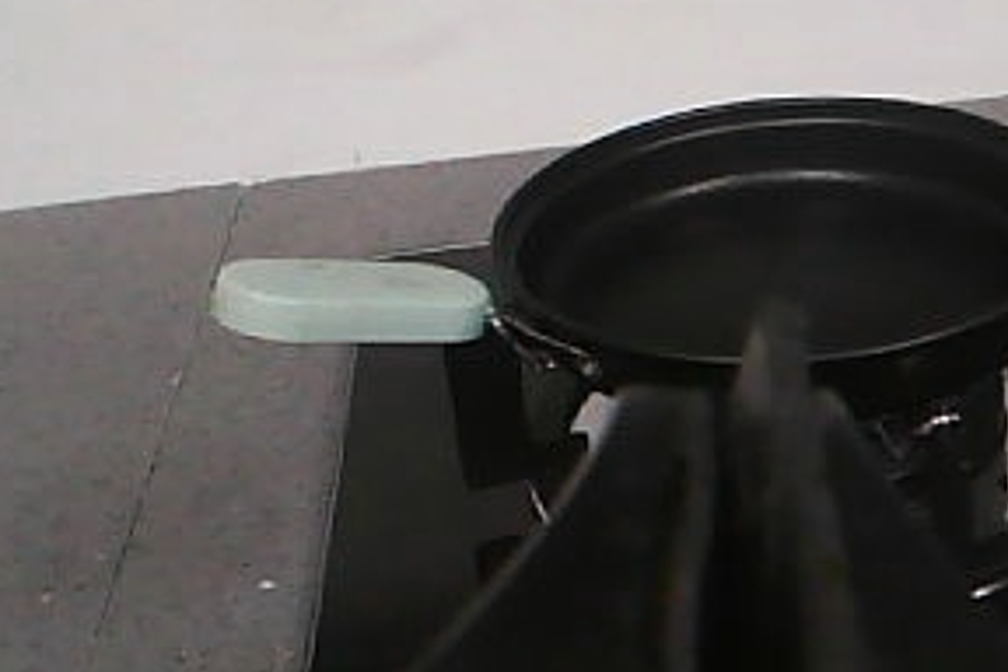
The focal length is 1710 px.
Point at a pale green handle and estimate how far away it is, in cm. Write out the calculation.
Position in the image: (302, 302)
Edge pixels: (215, 301), (488, 301)
Apparent span = 488 − 215 = 273 px
Real span ≈ 6.3 cm
Distance from the camera = focal length × real span / apparent span = 1710 × 6.3 / 273 = 39.5 cm
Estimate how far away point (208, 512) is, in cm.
52.6
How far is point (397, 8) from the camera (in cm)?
74.1
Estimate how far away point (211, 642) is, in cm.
46.7
